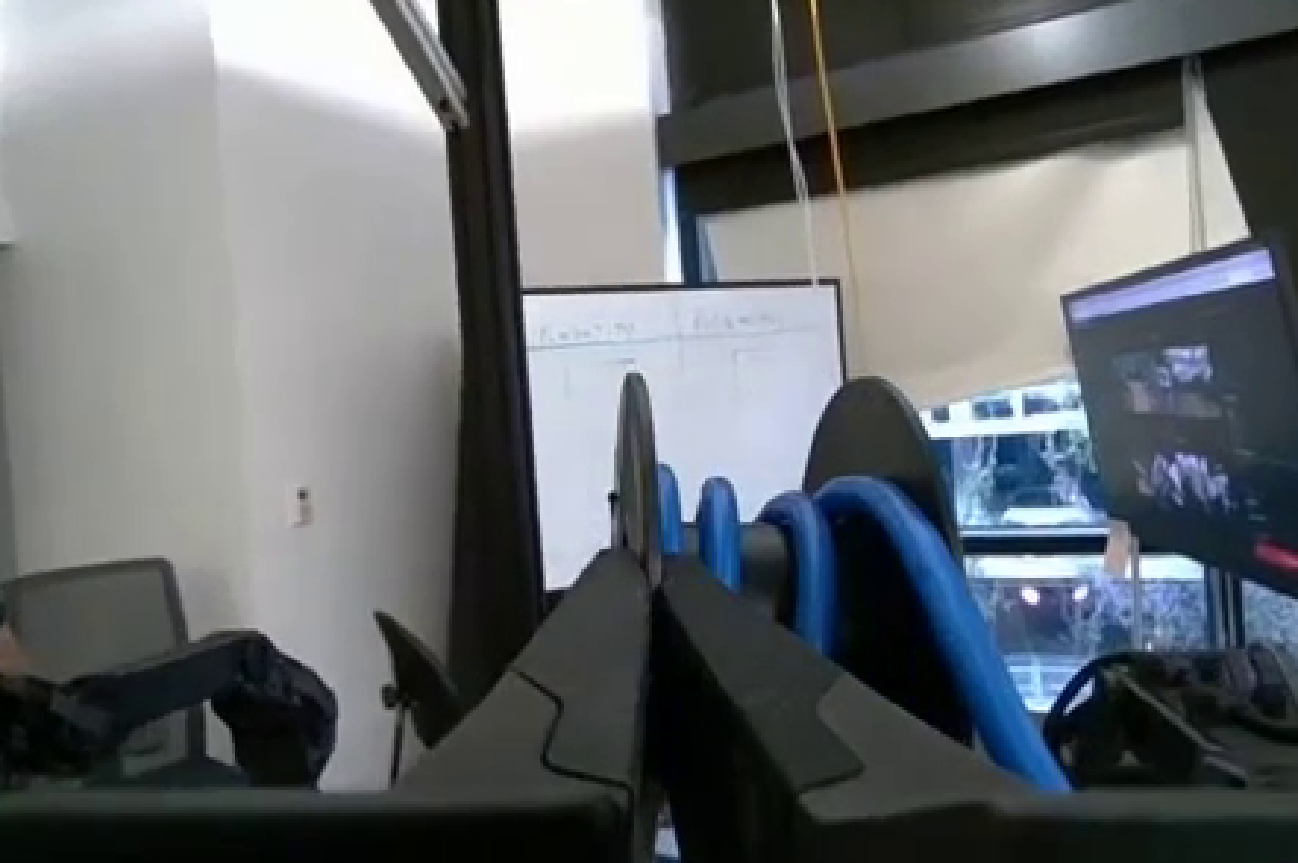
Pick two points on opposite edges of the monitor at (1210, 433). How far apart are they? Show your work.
Actual size ≈ 32.0 cm
Edges: (1170, 265), (1245, 576)
Size in the image = sqrt((1245 - 1170)^2 + (576 - 265)^2) = 320 px
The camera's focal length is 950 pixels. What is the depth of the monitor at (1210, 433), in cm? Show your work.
Distance = focal length * actual size / size in the image = 950 * 32.0 / 320 = 95.0 cm
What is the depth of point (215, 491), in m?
2.84
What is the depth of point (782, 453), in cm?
324.3
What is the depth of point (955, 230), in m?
3.22
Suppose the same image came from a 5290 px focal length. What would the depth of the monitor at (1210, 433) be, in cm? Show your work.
Distance = focal length * actual size / size in the image = 5290 * 32.0 / 320 = 529.0 cm
